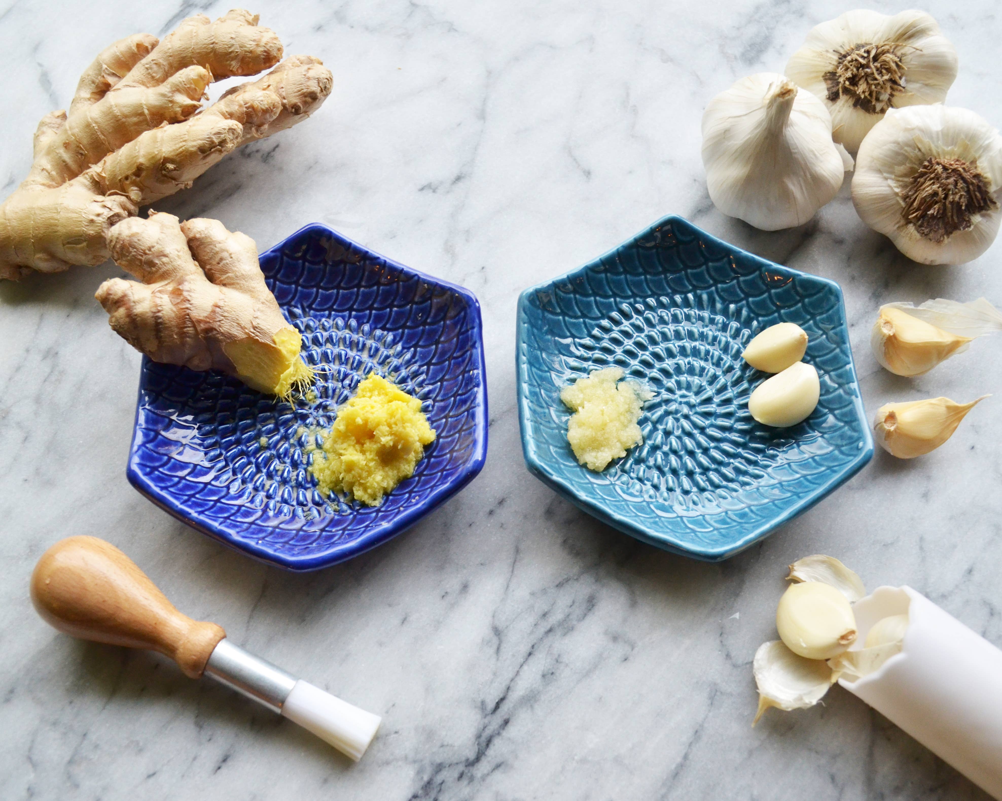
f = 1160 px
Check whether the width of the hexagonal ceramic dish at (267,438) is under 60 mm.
nope
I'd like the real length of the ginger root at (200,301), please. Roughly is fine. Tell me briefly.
Maybe 83 mm.
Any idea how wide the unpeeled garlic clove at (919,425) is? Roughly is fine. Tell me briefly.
18 mm, roughly.
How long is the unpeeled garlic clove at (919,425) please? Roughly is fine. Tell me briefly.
It's 40 mm long.
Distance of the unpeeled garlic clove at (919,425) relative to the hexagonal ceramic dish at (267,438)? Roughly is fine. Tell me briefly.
About 218 mm, straight-line.
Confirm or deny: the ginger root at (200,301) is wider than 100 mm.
nope
